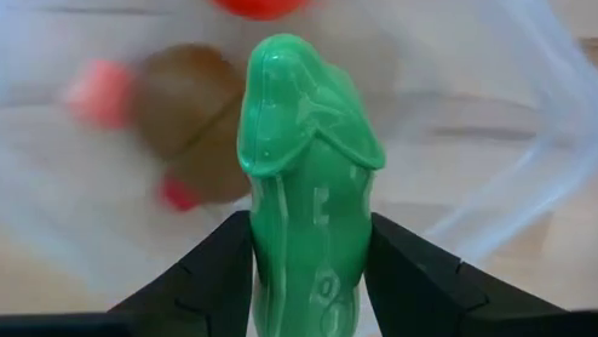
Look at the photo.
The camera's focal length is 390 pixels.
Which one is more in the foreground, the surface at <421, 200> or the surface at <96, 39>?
the surface at <96, 39>
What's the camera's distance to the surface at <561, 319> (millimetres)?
44 mm
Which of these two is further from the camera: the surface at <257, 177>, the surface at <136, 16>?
the surface at <136, 16>
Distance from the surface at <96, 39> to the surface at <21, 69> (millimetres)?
41 mm
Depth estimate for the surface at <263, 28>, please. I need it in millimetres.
175 mm
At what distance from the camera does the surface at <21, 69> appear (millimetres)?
180 mm
